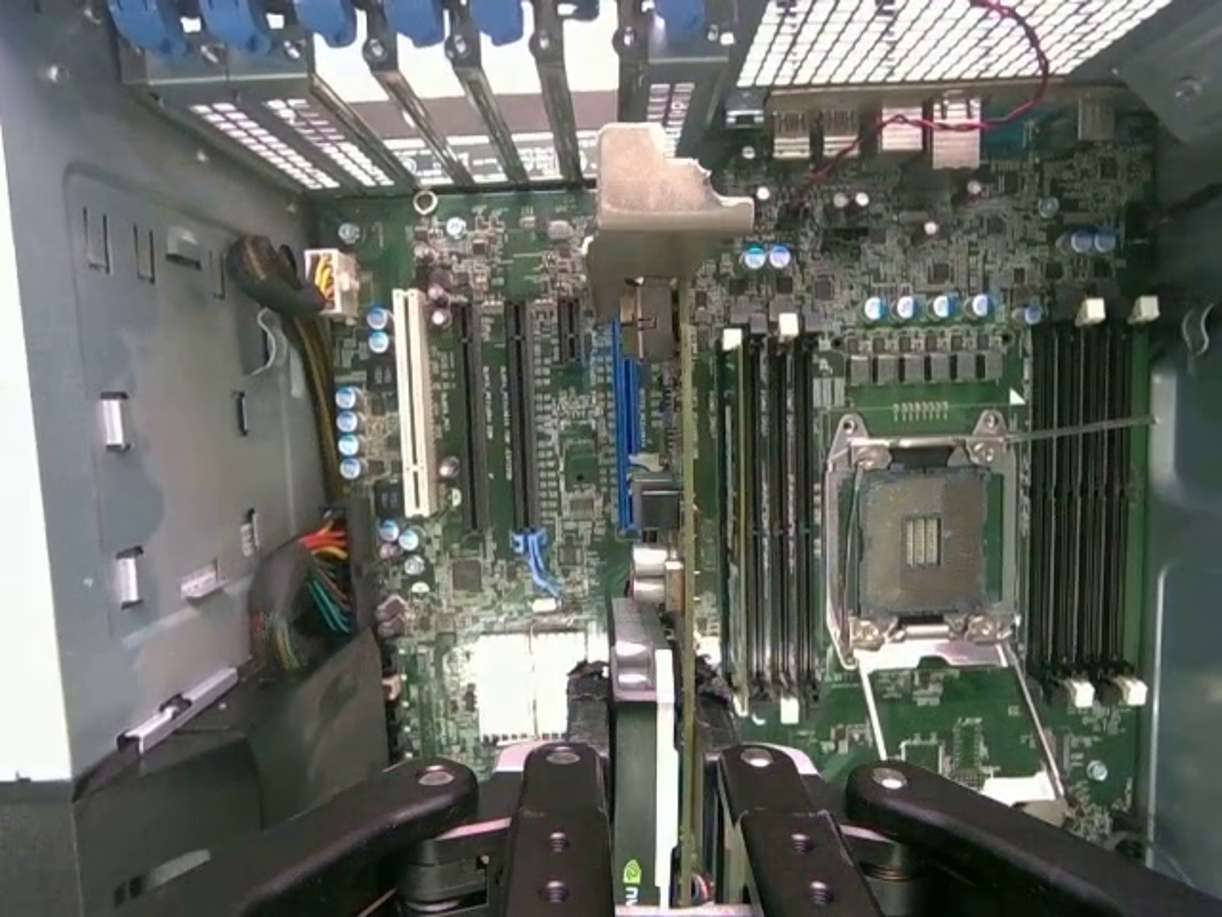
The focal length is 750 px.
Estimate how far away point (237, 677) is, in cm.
22.4
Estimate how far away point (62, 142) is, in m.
0.164
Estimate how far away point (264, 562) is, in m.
0.243
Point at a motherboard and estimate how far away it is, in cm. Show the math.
Location: (923, 377)
Edges: (352, 493), (1144, 474)
Apparent size = sqrt((1144 - 352)**2 + (493 - 474)**2) = 792 px
Real size ~ 31.5 cm
Depth = focal length * real size / apparent size = 750 * 31.5 / 792 = 29.8 cm
